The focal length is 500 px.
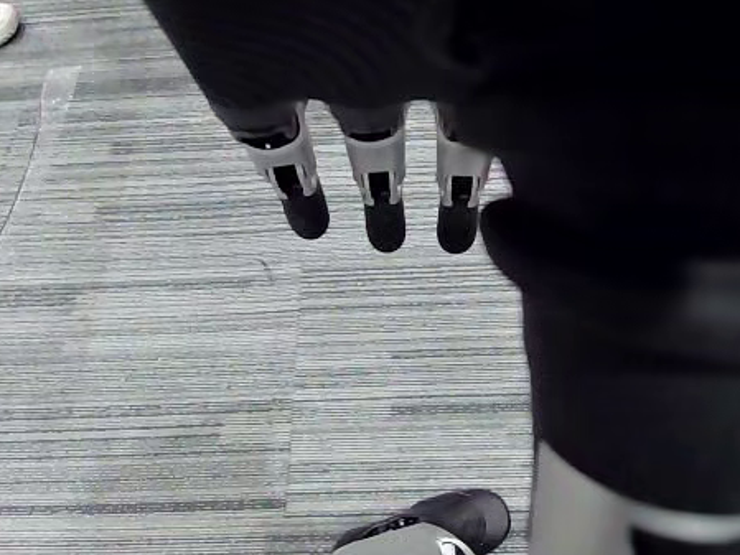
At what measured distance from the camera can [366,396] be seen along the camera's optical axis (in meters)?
0.560

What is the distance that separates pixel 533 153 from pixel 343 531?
530 millimetres

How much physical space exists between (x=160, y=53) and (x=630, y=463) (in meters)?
0.922

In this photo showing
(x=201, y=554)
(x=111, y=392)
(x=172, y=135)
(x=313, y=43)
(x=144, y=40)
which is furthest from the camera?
(x=144, y=40)

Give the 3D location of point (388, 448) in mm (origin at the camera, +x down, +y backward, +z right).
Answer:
(189, -535, 20)

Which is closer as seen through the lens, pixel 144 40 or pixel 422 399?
pixel 422 399

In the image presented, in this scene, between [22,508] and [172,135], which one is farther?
[172,135]

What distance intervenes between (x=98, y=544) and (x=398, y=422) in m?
0.353

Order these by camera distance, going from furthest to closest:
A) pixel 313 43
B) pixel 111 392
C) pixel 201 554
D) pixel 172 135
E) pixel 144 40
pixel 144 40, pixel 172 135, pixel 111 392, pixel 201 554, pixel 313 43

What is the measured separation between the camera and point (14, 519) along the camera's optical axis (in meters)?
0.562

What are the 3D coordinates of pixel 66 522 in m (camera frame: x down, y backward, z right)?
(0.274, -0.553, -0.336)

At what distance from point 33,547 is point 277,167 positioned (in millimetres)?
625

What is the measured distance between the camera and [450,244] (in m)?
0.187

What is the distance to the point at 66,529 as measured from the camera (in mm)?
550

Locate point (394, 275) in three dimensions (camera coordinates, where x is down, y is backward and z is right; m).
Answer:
(-0.001, -0.613, 0.031)

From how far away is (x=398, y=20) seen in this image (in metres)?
0.067

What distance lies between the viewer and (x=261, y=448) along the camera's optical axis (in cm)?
55.5

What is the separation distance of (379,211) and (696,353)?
14.0 cm

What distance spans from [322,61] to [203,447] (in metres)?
0.568

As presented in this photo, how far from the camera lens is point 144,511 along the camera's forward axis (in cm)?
54.6

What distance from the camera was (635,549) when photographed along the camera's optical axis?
80 millimetres

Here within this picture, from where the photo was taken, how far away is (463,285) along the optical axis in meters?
0.596
